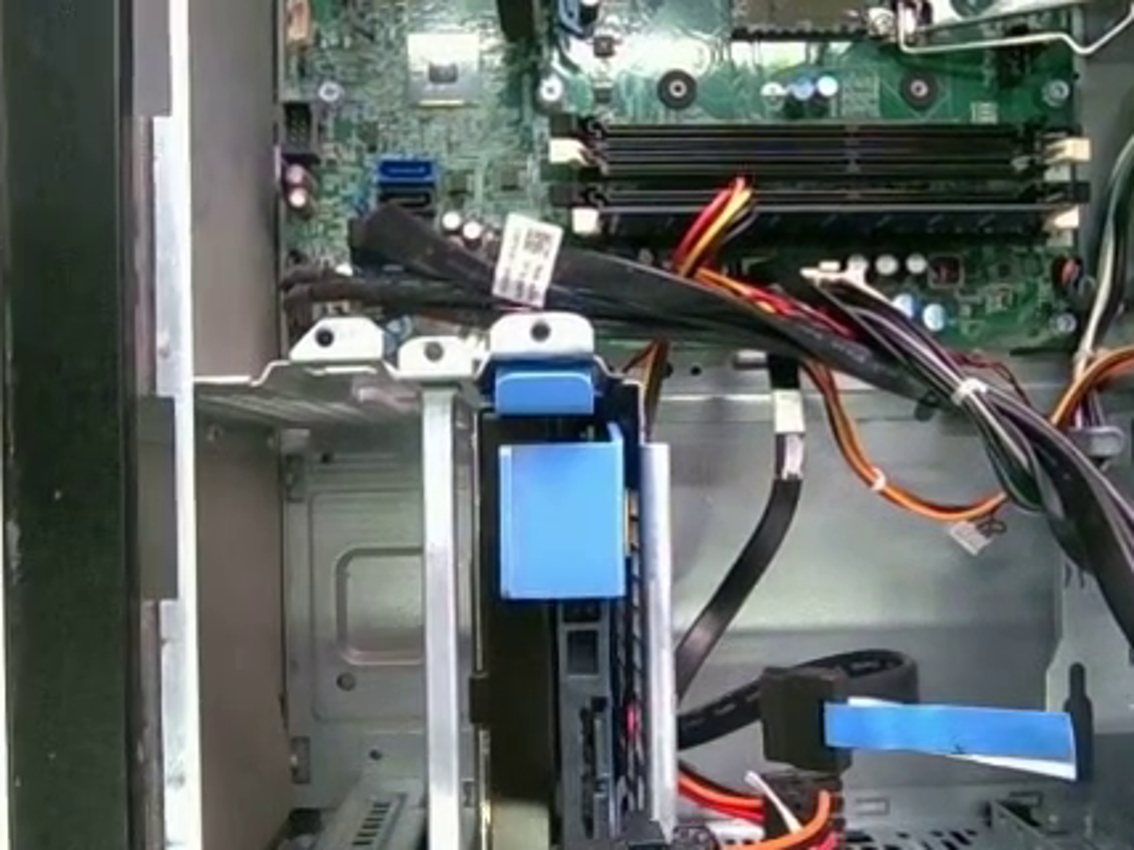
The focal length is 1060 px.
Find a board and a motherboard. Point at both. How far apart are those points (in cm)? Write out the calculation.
Board: pixel (401, 67), depth: about 31.6 cm
Motherboard: pixel (565, 22), depth: about 30.4 cm
Difference in the image plane: about 5.0 cm
Depth difference = 31.6 - 30.4 = 1.2 cm
Distance = sqrt(difference in the image plane^2 + depth difference^2) = sqrt(5.0^2 + 1.2^2) = 5.1 cm
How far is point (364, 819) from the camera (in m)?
0.30
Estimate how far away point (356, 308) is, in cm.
30.1
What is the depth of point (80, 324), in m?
0.16
